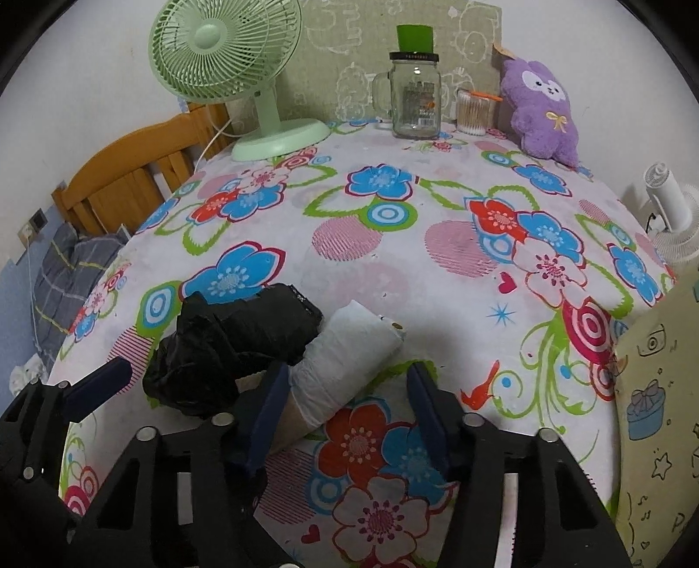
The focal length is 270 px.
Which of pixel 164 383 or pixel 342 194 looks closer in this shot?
pixel 164 383

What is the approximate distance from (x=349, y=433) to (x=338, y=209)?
18.2cm

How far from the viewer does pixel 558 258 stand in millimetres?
166

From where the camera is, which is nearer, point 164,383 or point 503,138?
point 164,383

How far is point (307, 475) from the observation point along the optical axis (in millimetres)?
101

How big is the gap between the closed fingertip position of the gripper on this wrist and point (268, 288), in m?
0.061

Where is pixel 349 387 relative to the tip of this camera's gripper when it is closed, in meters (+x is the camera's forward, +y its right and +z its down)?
(-0.014, 0.000, 0.003)

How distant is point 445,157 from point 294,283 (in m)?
0.258

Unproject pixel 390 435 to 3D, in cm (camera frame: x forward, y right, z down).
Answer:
(11.0, 2.0, 6.2)

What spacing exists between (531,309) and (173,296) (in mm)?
259

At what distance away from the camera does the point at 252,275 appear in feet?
0.613

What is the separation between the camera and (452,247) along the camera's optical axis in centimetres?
18.2

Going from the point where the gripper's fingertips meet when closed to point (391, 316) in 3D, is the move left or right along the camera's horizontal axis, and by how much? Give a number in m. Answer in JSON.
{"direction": "right", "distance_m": 0.024}

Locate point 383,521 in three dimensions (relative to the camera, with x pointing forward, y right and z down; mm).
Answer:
(84, 16, 94)

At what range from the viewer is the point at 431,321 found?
0.481 ft

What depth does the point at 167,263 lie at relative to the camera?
8.41 inches

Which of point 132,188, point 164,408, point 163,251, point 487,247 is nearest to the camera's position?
point 164,408

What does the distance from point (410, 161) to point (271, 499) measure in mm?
336

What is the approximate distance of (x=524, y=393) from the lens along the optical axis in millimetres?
111

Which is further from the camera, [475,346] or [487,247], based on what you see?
[487,247]

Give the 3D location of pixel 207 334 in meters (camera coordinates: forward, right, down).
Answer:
(0.111, -0.064, 0.016)

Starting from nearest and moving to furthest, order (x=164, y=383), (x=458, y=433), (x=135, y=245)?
(x=458, y=433) → (x=164, y=383) → (x=135, y=245)

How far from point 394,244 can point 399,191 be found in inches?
3.27

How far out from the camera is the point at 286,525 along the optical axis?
86 millimetres

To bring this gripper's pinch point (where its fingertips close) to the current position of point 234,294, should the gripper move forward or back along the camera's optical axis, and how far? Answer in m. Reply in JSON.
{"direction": "forward", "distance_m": 0.046}

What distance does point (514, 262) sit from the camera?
0.549 feet

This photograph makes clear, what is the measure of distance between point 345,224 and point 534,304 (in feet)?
0.505
